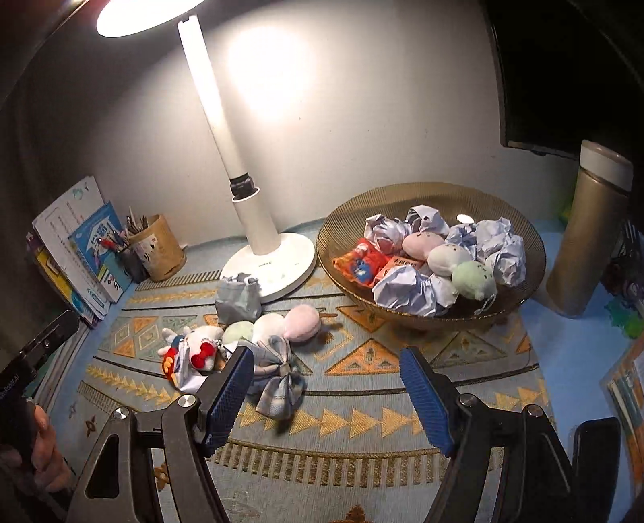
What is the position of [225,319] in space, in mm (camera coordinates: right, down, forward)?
(-125, 43, 292)

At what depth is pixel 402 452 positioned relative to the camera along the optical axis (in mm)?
161

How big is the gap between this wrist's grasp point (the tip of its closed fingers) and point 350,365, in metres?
0.117

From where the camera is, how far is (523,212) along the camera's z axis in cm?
34.6

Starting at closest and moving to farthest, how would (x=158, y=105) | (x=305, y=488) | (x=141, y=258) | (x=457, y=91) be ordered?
(x=305, y=488) < (x=457, y=91) < (x=158, y=105) < (x=141, y=258)

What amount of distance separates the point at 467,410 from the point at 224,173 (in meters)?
0.455

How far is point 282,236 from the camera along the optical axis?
0.418 meters

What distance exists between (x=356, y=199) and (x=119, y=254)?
1.812 ft

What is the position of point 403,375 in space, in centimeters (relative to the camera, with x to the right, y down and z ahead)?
(3.8, 4.4, 11.1)

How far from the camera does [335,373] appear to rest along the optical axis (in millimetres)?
232

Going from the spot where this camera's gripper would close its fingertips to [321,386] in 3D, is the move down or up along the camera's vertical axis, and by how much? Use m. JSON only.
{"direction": "down", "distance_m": 0.061}

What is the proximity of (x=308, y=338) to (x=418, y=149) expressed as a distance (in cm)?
31.7

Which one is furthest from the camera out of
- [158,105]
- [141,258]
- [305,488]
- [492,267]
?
[141,258]

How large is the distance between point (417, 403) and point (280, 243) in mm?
350

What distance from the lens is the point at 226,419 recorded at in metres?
0.075

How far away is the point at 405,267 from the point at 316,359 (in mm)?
128

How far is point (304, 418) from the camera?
203 millimetres

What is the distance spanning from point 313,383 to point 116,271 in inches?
22.07

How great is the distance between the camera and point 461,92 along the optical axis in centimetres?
24.1

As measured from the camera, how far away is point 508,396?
163 millimetres

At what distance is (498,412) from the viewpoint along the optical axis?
0.064m

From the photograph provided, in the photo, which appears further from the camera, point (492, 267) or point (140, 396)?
point (140, 396)

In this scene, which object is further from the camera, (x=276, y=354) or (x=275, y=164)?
(x=275, y=164)

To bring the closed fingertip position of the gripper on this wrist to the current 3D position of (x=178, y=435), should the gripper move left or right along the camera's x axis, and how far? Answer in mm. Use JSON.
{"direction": "left", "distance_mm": 45}

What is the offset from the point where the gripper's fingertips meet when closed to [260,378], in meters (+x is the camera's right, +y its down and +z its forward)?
(-0.059, 0.047, 0.074)

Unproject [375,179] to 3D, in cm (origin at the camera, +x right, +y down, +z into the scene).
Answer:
(8.0, -16.9, 36.7)

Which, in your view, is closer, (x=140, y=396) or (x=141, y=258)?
(x=140, y=396)
